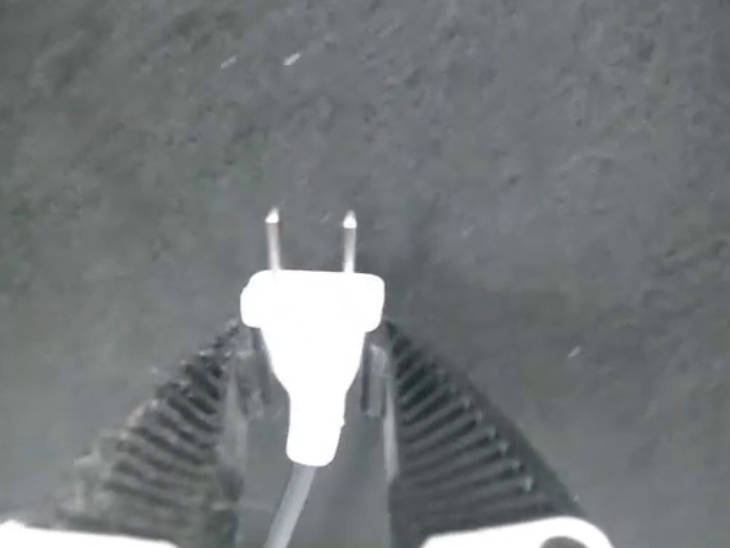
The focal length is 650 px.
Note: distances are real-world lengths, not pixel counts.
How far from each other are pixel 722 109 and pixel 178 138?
4.11 inches

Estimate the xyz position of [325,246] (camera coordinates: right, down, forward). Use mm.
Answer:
(-8, -6, 136)

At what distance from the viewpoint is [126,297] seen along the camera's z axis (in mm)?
139

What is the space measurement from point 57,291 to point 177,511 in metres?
0.074

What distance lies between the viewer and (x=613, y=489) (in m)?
0.164

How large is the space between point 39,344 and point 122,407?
0.074 ft

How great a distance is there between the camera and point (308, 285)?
4.69 inches

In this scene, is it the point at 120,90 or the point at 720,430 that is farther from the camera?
the point at 720,430

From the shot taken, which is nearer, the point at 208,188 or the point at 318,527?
the point at 208,188

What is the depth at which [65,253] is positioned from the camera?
5.28 inches

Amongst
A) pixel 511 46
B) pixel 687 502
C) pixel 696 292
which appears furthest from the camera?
pixel 687 502

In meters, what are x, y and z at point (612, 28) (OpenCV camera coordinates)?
(0.045, -0.045, 0.120)

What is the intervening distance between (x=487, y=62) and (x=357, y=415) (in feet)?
0.272

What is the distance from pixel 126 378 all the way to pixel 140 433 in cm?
5.8

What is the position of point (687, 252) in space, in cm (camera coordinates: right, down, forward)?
(6.7, -0.5, 13.9)

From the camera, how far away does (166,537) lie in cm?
7.9

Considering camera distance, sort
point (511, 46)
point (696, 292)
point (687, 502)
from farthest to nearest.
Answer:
1. point (687, 502)
2. point (696, 292)
3. point (511, 46)

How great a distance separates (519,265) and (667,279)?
0.032 m

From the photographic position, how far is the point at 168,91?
0.398 feet

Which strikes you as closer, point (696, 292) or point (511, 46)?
point (511, 46)

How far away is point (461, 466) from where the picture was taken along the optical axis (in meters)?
0.092

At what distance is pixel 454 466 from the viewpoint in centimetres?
9.2

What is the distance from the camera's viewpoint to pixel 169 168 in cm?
12.8
